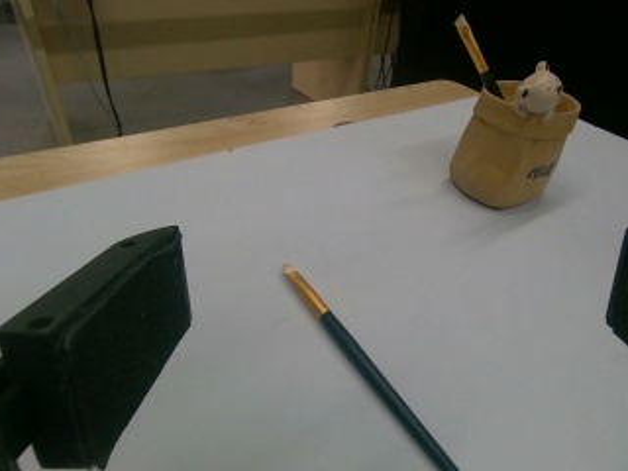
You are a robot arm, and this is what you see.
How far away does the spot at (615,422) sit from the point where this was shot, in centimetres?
about 18.3 centimetres
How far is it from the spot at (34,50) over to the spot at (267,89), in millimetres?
about 1217 millimetres
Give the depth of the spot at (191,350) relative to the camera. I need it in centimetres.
about 20.4 centimetres
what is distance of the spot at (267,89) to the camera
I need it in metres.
about 2.325 metres
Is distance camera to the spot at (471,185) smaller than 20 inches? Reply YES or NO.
YES
